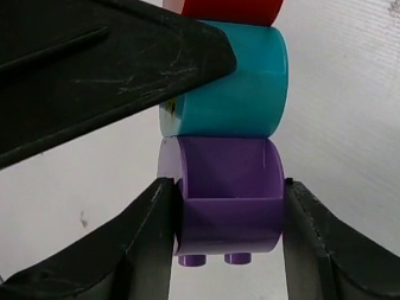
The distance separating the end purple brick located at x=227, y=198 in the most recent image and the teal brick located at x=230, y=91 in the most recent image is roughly 32 mm.
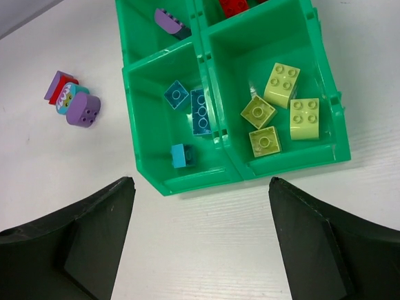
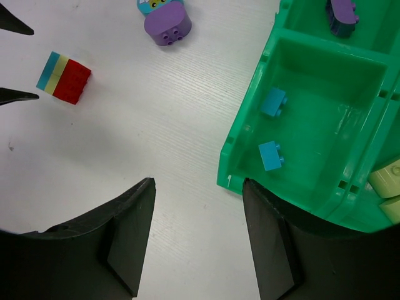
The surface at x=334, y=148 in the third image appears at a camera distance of 285 mm.
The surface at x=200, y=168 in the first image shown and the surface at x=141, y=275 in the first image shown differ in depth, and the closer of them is the surface at x=141, y=275 in the first image shown.
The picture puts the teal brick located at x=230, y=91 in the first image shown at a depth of 139 mm.
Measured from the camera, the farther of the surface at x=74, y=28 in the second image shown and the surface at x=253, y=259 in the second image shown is the surface at x=74, y=28 in the second image shown.
